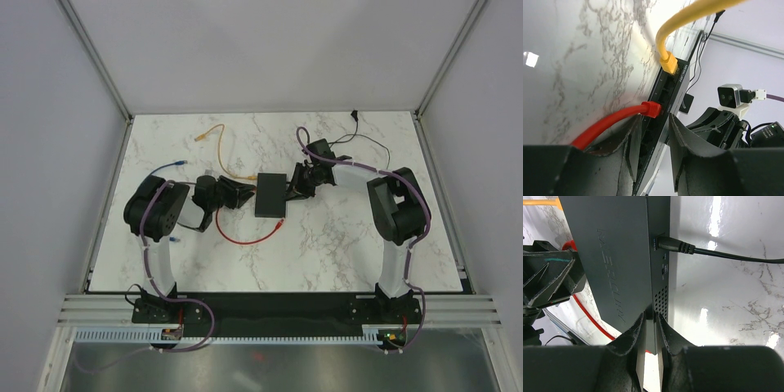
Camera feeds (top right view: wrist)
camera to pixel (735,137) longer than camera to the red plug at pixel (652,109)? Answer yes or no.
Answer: Yes.
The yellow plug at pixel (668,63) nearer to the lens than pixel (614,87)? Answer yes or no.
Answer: No.
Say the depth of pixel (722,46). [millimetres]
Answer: 773 millimetres.
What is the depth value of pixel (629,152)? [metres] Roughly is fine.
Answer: 0.09 metres.
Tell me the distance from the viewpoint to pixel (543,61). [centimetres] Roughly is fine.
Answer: 5 centimetres.
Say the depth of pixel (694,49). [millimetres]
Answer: 345 millimetres.
